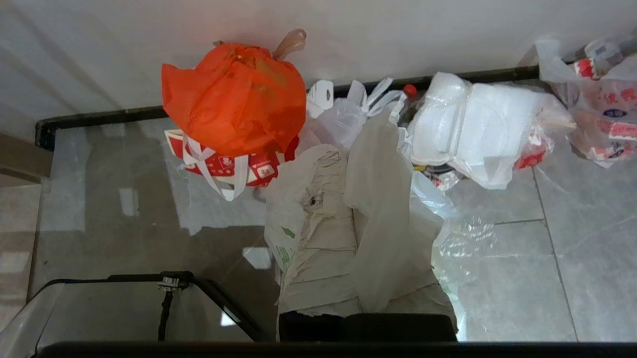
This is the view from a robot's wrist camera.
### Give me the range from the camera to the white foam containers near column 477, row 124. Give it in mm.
643 millimetres.

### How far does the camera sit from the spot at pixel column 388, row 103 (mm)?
748 millimetres.

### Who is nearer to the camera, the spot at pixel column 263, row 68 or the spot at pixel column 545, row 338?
The spot at pixel column 263, row 68.

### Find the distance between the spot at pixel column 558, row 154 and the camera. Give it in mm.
775 millimetres.

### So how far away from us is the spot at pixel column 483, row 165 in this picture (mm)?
637 millimetres.

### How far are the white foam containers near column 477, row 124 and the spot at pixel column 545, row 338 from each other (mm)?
484 millimetres.

